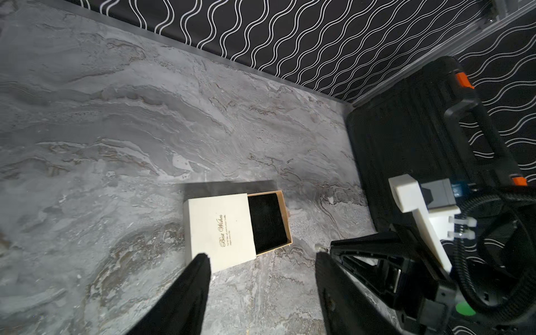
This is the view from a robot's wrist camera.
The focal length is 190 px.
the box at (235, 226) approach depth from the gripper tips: 14.2 cm
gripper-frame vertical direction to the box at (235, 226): down
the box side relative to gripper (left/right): left
